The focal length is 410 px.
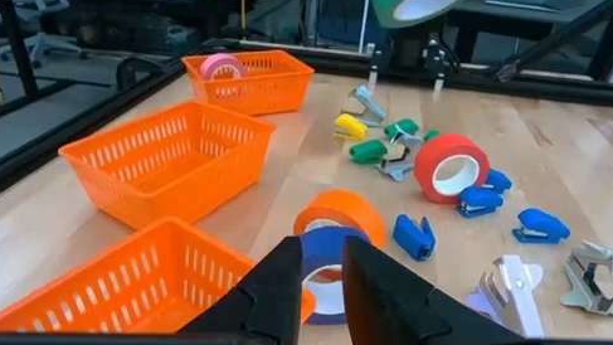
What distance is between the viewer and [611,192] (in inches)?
17.05

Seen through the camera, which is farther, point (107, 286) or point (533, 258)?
point (533, 258)

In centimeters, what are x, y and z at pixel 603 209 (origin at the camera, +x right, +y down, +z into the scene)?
(28.3, 3.6, 40.3)

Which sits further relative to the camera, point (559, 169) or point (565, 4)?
point (565, 4)

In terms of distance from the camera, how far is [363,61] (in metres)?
0.749

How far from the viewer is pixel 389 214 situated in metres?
0.370

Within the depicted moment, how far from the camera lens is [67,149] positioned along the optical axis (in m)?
0.315

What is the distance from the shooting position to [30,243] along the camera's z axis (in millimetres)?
298

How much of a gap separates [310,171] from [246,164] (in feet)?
0.288

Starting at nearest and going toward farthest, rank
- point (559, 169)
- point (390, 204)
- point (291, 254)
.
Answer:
1. point (291, 254)
2. point (390, 204)
3. point (559, 169)

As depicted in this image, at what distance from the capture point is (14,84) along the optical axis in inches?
111.78

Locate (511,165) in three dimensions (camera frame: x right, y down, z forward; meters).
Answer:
(0.228, -0.007, 0.468)

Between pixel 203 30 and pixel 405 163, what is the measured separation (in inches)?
81.36

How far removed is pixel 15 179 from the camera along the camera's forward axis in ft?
1.200

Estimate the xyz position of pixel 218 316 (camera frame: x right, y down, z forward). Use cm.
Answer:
(-1.4, 2.2, 6.2)

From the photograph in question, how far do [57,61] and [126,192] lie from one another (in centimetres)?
385.9

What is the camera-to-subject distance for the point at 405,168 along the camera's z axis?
1.426 ft

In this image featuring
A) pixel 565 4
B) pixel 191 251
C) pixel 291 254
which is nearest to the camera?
pixel 291 254

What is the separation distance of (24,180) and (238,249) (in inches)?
9.04

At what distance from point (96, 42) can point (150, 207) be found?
388.7 cm

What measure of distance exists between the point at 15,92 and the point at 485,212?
10.749 feet

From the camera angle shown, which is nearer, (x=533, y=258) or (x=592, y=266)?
(x=592, y=266)

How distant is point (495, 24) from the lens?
109.4cm
